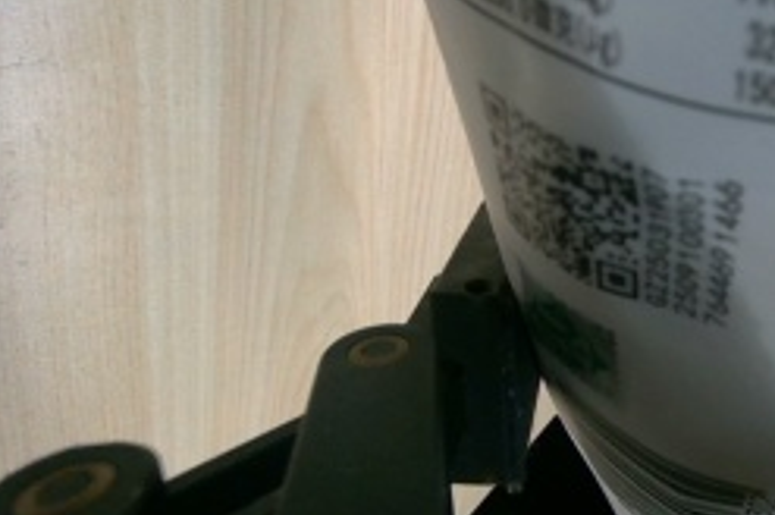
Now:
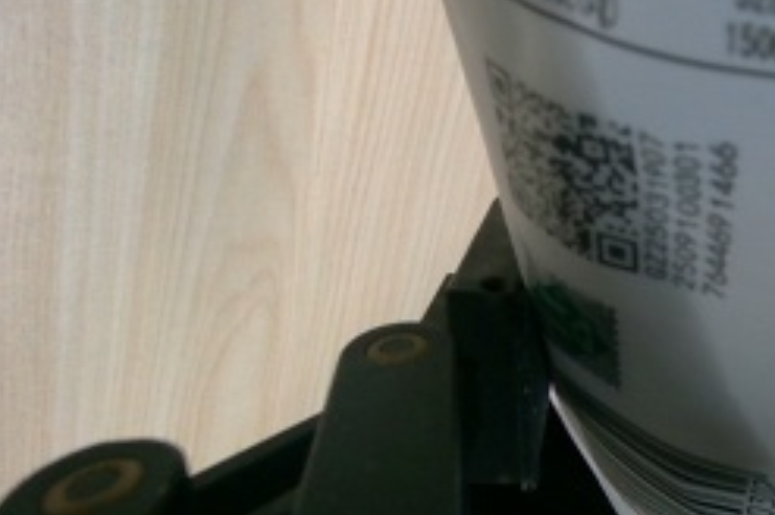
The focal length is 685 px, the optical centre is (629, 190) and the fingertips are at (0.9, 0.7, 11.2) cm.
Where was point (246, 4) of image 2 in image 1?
[299, 34]
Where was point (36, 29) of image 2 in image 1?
[105, 77]
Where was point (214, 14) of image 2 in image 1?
[270, 46]
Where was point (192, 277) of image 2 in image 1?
[270, 305]
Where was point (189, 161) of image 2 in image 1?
[258, 192]
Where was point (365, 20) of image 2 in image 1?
[415, 39]
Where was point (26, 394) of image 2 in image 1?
[126, 425]
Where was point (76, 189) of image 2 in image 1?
[155, 228]
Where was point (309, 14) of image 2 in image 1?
[359, 37]
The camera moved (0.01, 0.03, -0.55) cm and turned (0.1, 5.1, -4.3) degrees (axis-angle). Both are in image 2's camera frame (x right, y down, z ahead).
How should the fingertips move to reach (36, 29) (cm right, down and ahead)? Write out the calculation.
Match in image 1: (105, 77)
Lens distortion: small
With the camera's turn undone = (105, 77) rotated by (-0.1, -5.1, 4.3) degrees = (12, 25)
Shift in x = 12 - 36 = -24 px
Pixels from centre = 12 - 629 = -617 px
Depth = (focal length · move right - pixels from centre · move ahead) / shift = (685 · 0.01 - (-617) · (-0.55)) / (-24) = (6.85 - 339.35) / (-24) = -332.5 / (-24) = 13.9 cm
Right of the camera ≈ -12.2 cm
Down from the camera ≈ -3.3 cm
From the fingertips = (right, down, depth) - fingertips = (-12.2, -3.3, 13.9) - (0.9, 0.7, 11.2) = (-13.1, -4.0, 2.7) cm
Between the fingers? no
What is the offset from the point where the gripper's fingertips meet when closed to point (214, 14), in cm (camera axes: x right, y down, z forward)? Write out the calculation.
Match in image 1: (270, 46)
Lens distortion: small, but there's too little parallax to triangulate reliably
Depth ≈ 18.2 cm
Right of the camera = (x - centre x) · depth / focal length = (214 - 629) · 18.2 / 685 = -11.0 cm
Down from the camera = (y - centre y) · depth / focal length = (14 - 190) · 18.2 / 685 = -4.7 cm
From the fingertips = (right, down, depth) - fingertips = (-11.0, -4.7, 18.2) - (0.9, 0.7, 11.2) = (-11.9, -5.4, 7.0) cm
Between the fingers? no
